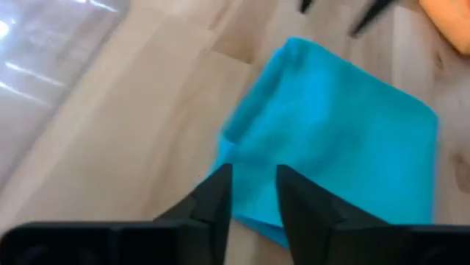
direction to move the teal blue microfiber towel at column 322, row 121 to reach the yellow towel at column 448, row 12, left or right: right
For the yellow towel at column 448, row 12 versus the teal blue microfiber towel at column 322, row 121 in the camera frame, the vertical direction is up.
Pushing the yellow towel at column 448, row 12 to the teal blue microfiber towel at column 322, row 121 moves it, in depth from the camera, closer
